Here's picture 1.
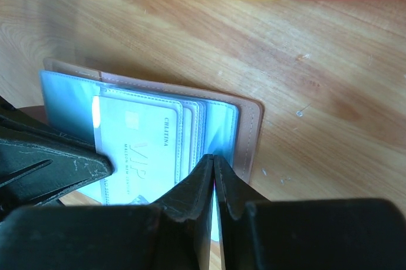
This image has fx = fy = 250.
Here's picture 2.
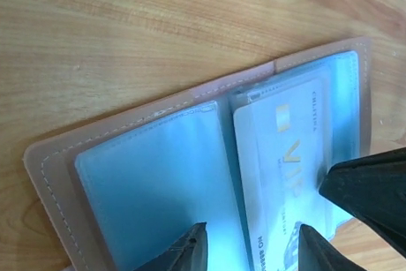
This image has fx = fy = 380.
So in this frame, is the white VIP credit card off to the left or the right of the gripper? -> right
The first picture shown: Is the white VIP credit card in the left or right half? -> left
